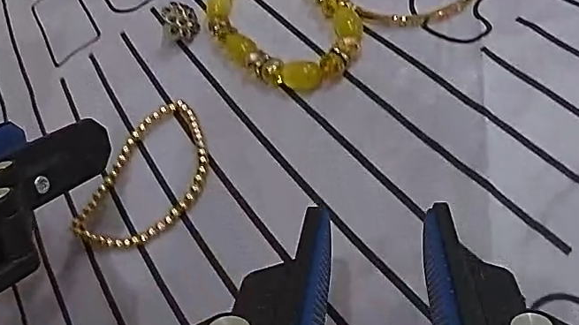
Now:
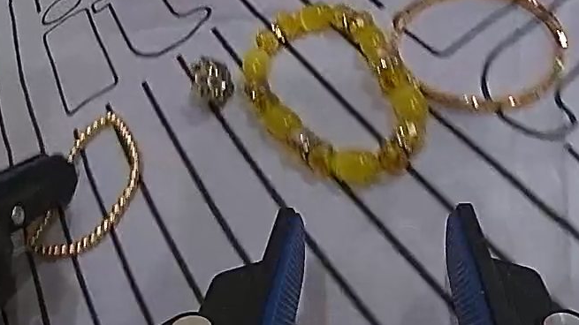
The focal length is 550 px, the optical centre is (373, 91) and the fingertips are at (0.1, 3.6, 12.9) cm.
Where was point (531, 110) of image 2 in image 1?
[453, 22]
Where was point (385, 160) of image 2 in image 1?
[326, 68]
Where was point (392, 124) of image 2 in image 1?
[332, 40]
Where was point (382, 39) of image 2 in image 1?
out of view
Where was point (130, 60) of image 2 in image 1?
[110, 16]
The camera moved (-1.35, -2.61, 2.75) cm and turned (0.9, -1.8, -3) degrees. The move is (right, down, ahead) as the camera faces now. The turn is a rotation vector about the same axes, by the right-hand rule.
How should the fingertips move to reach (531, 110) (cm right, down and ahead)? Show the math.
Match in image 1: (453, 22)
Lens distortion: small
Without the rotation = (453, 22) rotated by (-0.9, 1.8, 3) degrees = (474, 35)
Disparity in y = 35 − 110 = -75 px
Pixels from centre = 35 − 91 = -56 px
Depth = (focal length × move down − pixels from centre × move ahead) / disparity = (550 × (-2.61) − (-56) × 2.75) / (-75) = (-1435.5 − (-154)) / (-75) = -1281.5 / (-75) = 17.1 cm
Right of the camera ≈ 5.1 cm
Down from the camera ≈ 0.6 cm
Offset = (right, down, depth) − fingertips = (5.1, 0.6, 17.1) − (0.1, 3.6, 12.9) = (5.0, -3.0, 4.2) cm
Would closing now pinch that exact spot? no
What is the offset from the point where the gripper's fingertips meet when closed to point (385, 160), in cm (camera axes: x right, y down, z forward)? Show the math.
Match in image 1: (326, 68)
Lens distortion: small
Without the rotation = (326, 68) rotated by (-0.9, 1.8, 3) degrees = (344, 75)
Disparity in y = 75 − 160 = -85 px
Pixels from centre = 75 − 91 = -16 px
Depth = (focal length × move down − pixels from centre × move ahead) / disparity = (550 × (-2.61) − (-16) × 2.75) / (-85) = (-1435.5 − (-44)) / (-85) = -1391.5 / (-85) = 16.4 cm
Right of the camera = (x − centre x) × depth / focal length = (385 − 373) × 16.4 / 550 = 0.4 cm
Down from the camera = (y − centre y) × depth / focal length = (160 − 91) × 16.4 / 550 = 2.1 cm
Offset = (right, down, depth) − fingertips = (0.4, 2.1, 16.4) − (0.1, 3.6, 12.9) = (0.3, -1.5, 3.5) cm
Would closing now pinch that exact spot? no
